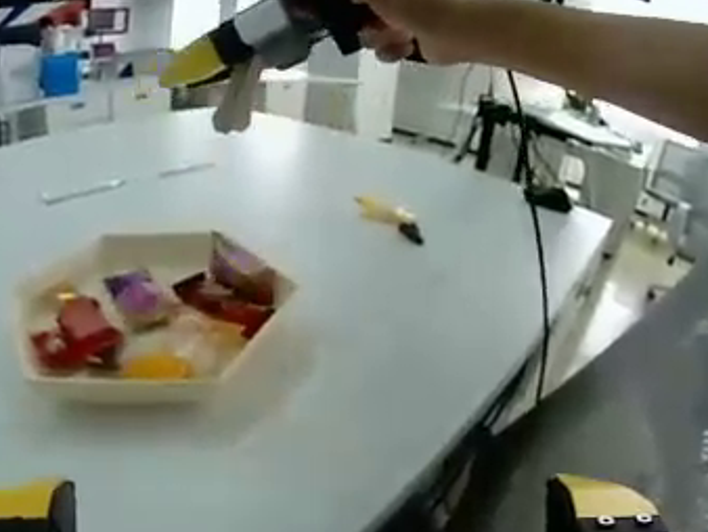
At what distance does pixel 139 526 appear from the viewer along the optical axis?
0.162 metres

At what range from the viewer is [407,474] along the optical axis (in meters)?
0.218

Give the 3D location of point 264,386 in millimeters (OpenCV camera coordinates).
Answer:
(-55, 75, 265)

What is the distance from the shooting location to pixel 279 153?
804 millimetres

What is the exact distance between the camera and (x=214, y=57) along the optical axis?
25.4 cm

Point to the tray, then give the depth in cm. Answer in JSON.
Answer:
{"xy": [156, 313], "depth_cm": 28.9}

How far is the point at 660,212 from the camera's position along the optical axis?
354.2cm

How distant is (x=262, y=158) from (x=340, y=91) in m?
3.782

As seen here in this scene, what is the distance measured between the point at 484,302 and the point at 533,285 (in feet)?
0.276

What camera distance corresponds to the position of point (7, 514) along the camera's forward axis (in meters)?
0.069

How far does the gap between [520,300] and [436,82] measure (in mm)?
5173

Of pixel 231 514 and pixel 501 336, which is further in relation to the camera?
pixel 501 336

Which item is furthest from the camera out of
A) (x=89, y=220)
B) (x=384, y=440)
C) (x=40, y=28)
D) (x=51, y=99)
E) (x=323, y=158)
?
(x=40, y=28)

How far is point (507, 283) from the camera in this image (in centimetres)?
43.8

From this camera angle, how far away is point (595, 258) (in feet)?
1.959

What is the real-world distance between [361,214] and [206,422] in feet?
1.224

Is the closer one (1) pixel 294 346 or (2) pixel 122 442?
(2) pixel 122 442

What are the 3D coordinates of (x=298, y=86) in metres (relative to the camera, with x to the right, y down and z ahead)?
(-0.394, -1.357, 3.139)
